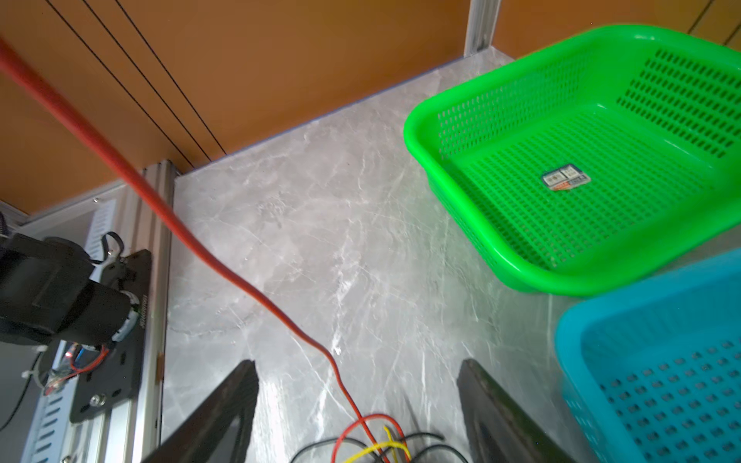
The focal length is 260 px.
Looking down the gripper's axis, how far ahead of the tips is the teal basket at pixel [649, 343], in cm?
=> The gripper's remaining advance to be level with the teal basket at pixel [649, 343] is 10.5 cm.
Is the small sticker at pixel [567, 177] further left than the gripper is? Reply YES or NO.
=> NO
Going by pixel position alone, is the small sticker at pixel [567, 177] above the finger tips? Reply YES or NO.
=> YES.
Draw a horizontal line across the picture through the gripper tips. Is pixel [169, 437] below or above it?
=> In the picture, pixel [169, 437] is below the gripper tips.
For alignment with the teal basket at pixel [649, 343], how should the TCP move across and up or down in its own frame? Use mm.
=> The sideways and vertical offset from the gripper's axis to the teal basket at pixel [649, 343] is 258 mm to the right and 105 mm down.
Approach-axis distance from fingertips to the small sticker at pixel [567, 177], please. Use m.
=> The axial distance from the jaws to the small sticker at pixel [567, 177] is 0.285 m.
